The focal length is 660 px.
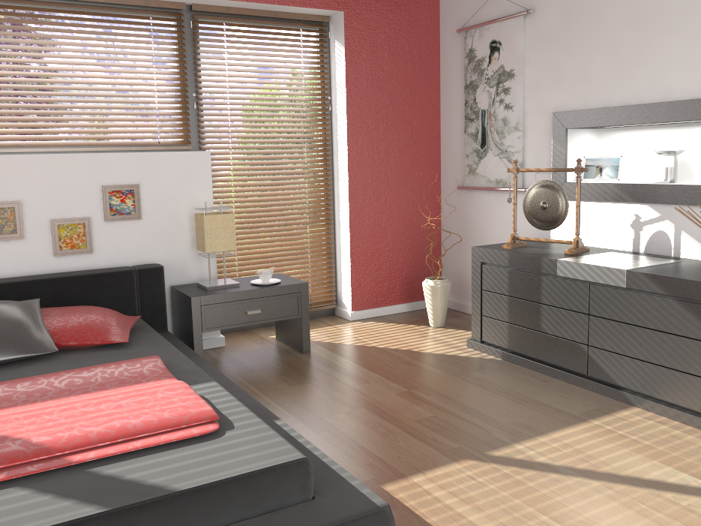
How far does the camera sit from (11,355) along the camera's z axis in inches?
109

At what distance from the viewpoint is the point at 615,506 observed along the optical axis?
216cm

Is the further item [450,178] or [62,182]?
[450,178]

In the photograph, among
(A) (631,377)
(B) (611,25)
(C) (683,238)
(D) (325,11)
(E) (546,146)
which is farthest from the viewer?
(D) (325,11)

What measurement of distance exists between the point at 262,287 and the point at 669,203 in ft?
7.19

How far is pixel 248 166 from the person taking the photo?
4440 mm

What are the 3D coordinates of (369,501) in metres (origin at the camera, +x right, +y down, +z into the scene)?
(0.05, 0.66, 1.86)

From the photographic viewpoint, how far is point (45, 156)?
3.51 metres

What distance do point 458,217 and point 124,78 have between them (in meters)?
2.43

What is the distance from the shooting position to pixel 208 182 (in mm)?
3967

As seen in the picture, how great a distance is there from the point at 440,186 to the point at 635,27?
184cm

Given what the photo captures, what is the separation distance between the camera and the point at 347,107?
4.49m

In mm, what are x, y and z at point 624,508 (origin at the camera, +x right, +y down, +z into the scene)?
(877, 785, 2150)

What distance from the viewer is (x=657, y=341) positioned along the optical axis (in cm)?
288

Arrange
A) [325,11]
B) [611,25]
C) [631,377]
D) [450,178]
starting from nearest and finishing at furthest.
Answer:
1. [631,377]
2. [611,25]
3. [325,11]
4. [450,178]

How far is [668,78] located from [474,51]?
1478 millimetres

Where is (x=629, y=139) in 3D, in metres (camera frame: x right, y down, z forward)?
(1.60, -0.71, 3.83)

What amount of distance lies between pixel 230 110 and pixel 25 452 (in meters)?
2.85

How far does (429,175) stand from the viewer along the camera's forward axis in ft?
16.1

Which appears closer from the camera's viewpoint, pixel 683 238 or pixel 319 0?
pixel 683 238

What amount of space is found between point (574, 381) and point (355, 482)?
1707 millimetres

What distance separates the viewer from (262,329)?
4.54 m
